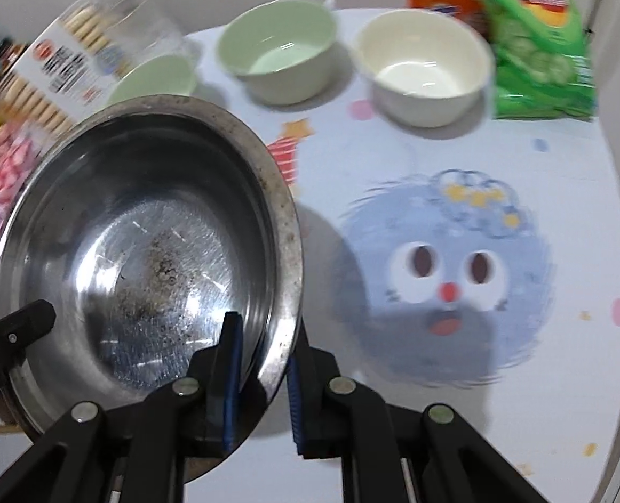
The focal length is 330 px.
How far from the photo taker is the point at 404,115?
0.24 meters

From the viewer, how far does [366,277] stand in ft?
0.79

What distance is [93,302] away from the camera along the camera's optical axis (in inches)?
6.47

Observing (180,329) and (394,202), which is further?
(394,202)

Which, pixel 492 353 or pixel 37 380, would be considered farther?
pixel 492 353

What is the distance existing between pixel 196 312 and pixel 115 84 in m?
0.37

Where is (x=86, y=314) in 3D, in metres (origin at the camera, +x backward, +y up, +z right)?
(-0.162, -0.040, -0.133)

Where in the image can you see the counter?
(568,386)

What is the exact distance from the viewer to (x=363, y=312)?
23.3 centimetres

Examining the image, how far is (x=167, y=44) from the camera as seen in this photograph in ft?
0.95

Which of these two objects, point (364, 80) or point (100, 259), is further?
point (364, 80)

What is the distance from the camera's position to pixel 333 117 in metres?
0.28

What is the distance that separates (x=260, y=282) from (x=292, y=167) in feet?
0.53

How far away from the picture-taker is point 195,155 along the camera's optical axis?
0.15m

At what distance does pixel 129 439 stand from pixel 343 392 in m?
0.05

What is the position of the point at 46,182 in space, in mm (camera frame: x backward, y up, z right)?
(-140, 39, -148)

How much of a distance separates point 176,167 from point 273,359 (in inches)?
4.41

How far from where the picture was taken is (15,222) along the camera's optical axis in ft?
0.43
